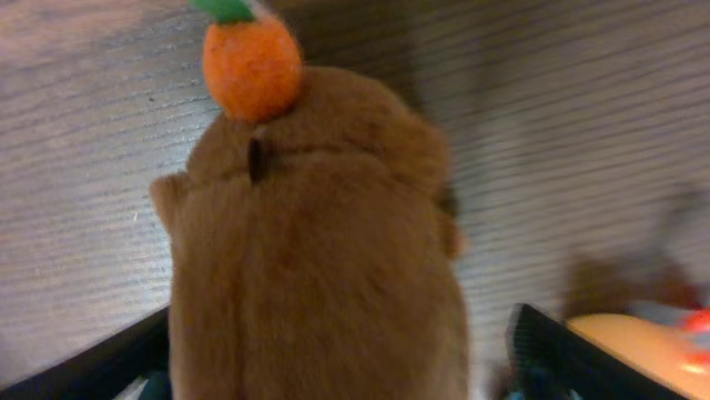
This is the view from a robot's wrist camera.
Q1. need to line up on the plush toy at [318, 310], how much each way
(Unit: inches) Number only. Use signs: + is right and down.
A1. [-0.2, -1.1]

